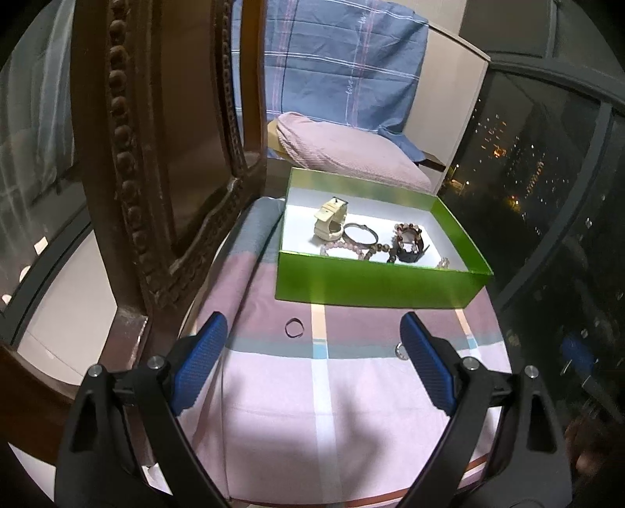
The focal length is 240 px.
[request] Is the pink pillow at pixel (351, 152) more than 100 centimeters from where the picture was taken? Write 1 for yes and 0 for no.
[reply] 0
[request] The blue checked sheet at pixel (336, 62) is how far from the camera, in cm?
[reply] around 78.0 centimeters
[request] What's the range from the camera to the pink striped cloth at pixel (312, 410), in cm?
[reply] around 17.4 centimeters
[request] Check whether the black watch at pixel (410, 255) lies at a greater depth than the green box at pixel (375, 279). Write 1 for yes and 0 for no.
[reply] 1
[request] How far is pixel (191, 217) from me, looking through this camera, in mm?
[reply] around 166 millimeters
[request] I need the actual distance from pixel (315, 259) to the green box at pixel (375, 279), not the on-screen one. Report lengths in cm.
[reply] around 6.9 centimeters
